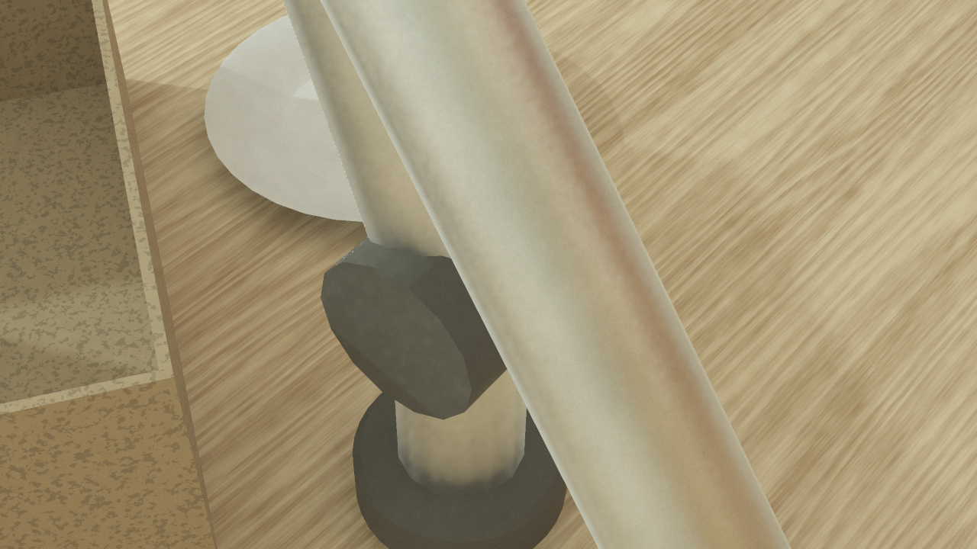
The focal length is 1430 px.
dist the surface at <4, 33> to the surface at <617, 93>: 39 centimeters
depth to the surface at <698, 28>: 98 centimeters
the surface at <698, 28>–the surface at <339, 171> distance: 28 centimeters
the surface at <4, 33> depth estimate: 88 centimeters
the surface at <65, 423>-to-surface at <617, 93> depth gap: 38 centimeters
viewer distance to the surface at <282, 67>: 93 centimeters
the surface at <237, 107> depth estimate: 90 centimeters
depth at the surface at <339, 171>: 87 centimeters
